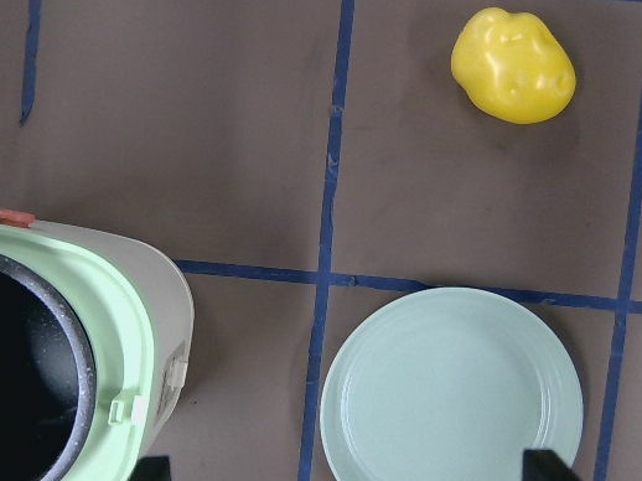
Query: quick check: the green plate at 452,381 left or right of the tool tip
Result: right
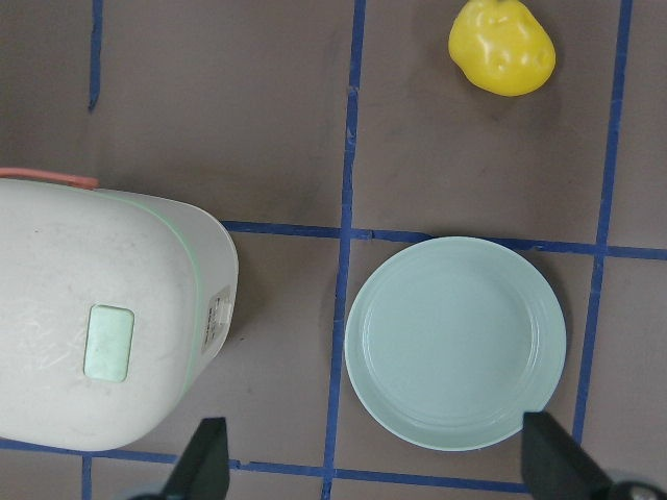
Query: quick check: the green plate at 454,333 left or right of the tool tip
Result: right
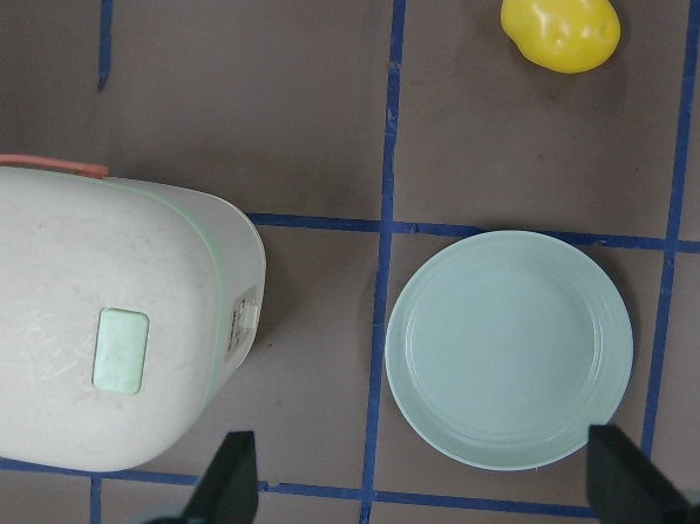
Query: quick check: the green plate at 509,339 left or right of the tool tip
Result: right
